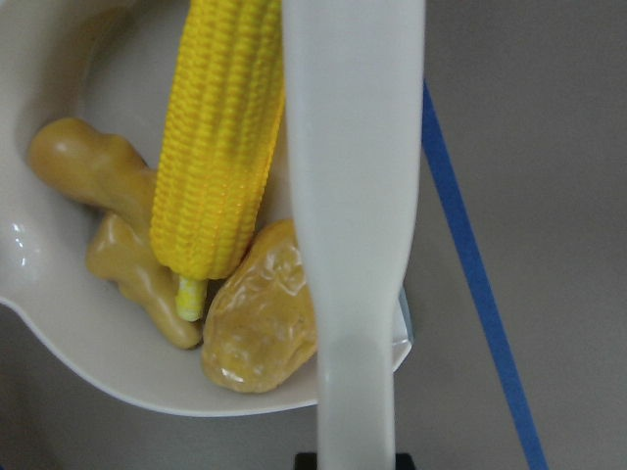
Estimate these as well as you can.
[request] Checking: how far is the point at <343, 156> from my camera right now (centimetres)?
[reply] Approx. 11.2 cm
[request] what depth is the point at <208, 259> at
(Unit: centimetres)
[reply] Approx. 20.5 cm
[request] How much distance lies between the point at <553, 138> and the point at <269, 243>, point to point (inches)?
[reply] Approx. 5.3 in
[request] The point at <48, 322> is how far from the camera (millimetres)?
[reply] Approx. 216 mm
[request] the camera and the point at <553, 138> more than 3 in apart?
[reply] Yep
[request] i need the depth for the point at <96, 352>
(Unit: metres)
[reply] Approx. 0.224 m
